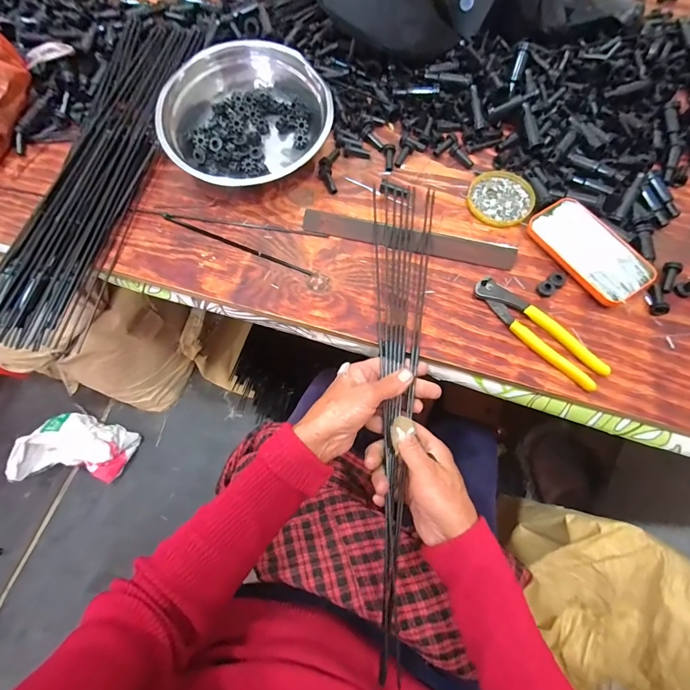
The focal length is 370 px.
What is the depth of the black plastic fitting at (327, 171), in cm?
52.2
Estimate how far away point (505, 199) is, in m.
0.49
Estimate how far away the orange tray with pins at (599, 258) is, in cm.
45.8
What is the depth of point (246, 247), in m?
0.48
